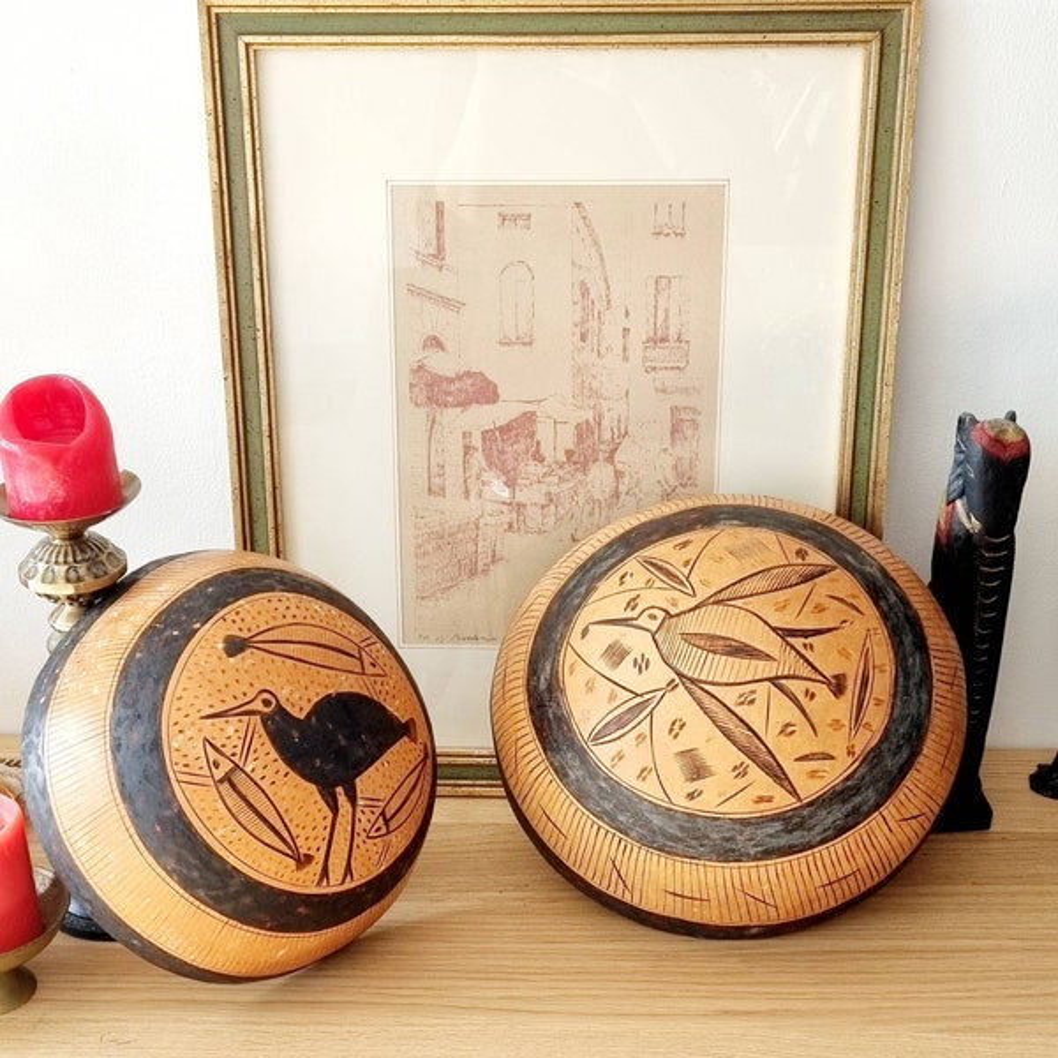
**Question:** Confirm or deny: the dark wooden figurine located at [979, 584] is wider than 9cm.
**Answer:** no

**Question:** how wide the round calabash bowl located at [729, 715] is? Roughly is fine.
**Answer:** Approximately 22cm.

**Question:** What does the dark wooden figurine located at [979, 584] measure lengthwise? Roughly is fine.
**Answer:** I make the dark wooden figurine located at [979, 584] about 21cm.

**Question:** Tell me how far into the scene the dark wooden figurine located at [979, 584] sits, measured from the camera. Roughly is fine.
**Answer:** It's 94cm away.

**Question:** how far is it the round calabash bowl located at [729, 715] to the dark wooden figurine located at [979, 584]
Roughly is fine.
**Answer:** It comes to 17cm.

